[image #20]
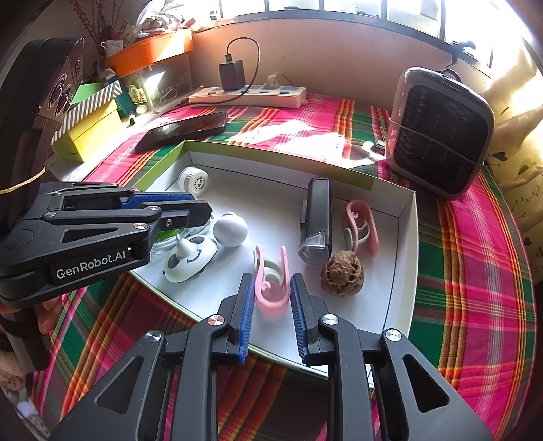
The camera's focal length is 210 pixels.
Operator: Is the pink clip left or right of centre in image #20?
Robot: Right
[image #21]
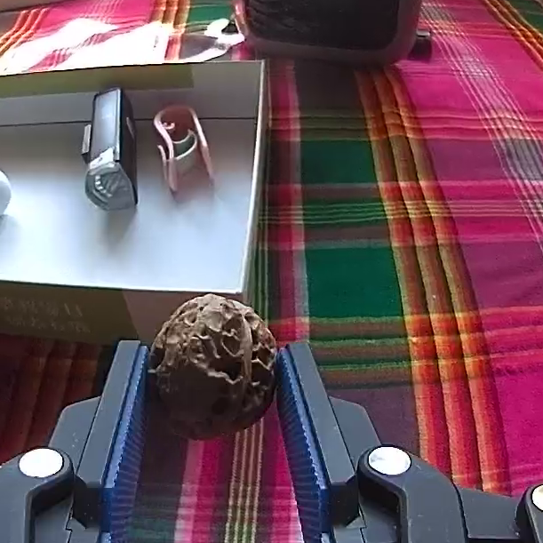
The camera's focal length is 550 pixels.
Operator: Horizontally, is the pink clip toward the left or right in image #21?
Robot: Left
